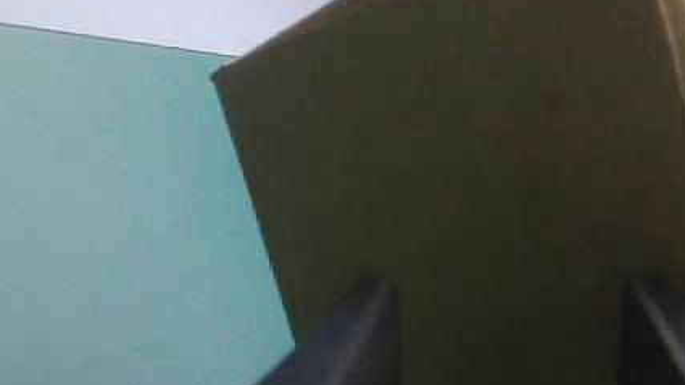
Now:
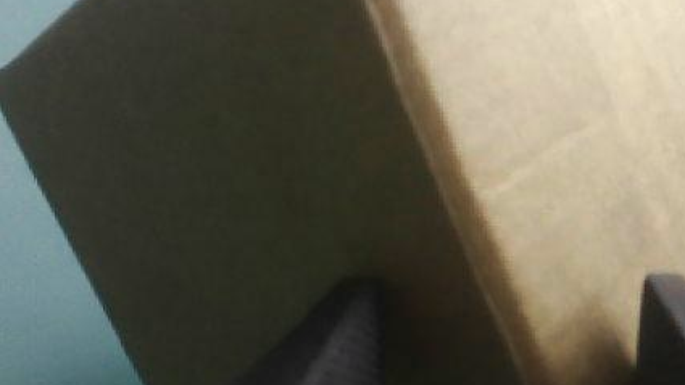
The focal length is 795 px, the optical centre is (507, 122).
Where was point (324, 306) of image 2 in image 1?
on the gripper
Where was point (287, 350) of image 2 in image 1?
on the gripper
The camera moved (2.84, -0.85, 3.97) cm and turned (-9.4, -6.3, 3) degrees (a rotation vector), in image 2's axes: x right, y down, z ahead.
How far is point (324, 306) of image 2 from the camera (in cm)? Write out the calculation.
Match in image 1: it moves with the camera, so can't triangulate
Estimated depth: about 10.4 cm
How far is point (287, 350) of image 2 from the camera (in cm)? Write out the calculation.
Match in image 1: it moves with the camera, so can't triangulate
Estimated depth: about 9.2 cm
